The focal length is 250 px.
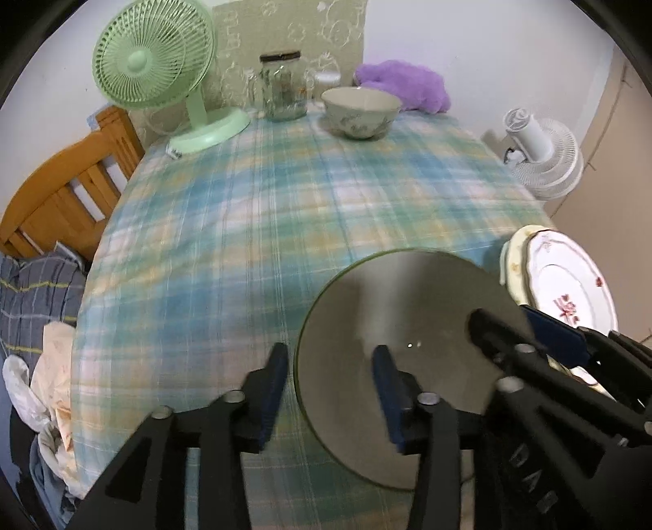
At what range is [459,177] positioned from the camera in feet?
1.030

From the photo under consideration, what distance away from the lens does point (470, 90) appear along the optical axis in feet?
1.512

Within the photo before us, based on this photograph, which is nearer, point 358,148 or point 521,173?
point 358,148

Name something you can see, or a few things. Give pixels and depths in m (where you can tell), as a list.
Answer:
- floral bowl (361, 109): 0.277 m
- plaid cloth (244, 228): 0.256 m
- glass jar (283, 87)
- green fan (162, 73)
- wooden chair (69, 188)
- purple plush (407, 85): 0.388 m

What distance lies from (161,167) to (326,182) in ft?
1.015

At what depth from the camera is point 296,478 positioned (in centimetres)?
14.2

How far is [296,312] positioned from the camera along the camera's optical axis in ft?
0.685

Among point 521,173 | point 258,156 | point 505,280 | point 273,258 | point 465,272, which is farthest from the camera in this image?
point 521,173

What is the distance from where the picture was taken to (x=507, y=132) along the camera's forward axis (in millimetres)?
453

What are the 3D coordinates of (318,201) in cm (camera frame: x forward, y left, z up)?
(27.6, 1.2, 9.5)

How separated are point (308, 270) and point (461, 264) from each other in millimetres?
138

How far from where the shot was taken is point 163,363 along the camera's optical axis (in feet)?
0.593

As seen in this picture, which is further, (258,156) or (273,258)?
(258,156)

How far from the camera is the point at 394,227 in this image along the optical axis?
25.7 centimetres

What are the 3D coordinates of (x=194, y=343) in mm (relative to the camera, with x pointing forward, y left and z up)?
(192, 117, -52)

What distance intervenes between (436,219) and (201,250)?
0.264 metres

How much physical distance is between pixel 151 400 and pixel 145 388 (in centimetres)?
1.3

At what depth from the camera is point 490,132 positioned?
0.587 meters
